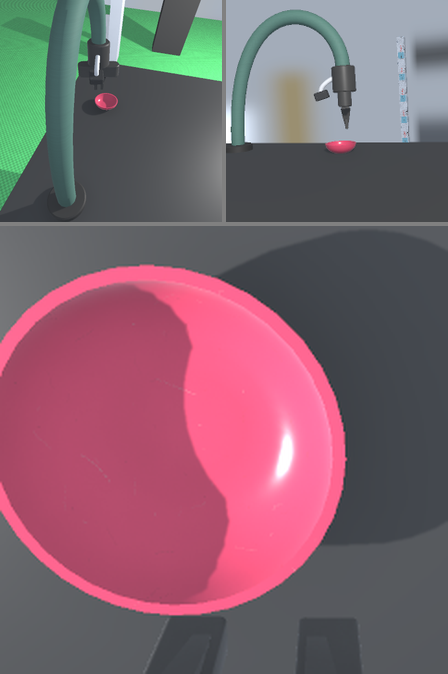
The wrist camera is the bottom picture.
Is the bowl at pixel [162, 439] less than 80 mm out from the lens? (Y/N)

N

Estimate the camera's range to point [133, 408]. Tell me briefly.

The camera is 157 mm from point [133, 408].

I want to know how far point [120, 401] is from the camera. Tell me briefly.

It's 157 mm away.

Could you estimate how far point [250, 410] is from the camera? Tell me briefly.

It's roughly 151 mm from the lens.

quick check: point [129, 529] or point [146, 313] closer to cam? Tell me briefly.

Should be point [146, 313].

Point [384, 544] — depth? Tell me briefly.

The camera is 160 mm from point [384, 544].

Report the depth value at point [107, 397]. Tell me briefly.

I'd say 158 mm.

What is the true 3D distance from point [384, 544] to the bowl at pixel [162, 439]? Tell me briefly.

The distance is about 71 mm.

